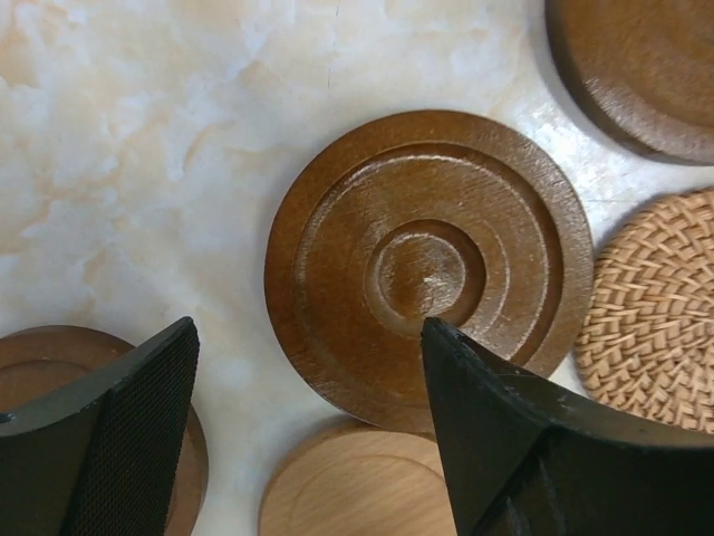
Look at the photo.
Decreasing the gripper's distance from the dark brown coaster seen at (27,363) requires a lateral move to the left.
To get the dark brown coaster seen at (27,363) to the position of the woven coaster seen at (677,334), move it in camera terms 23.0 cm right, 1.1 cm up and 0.7 cm back.
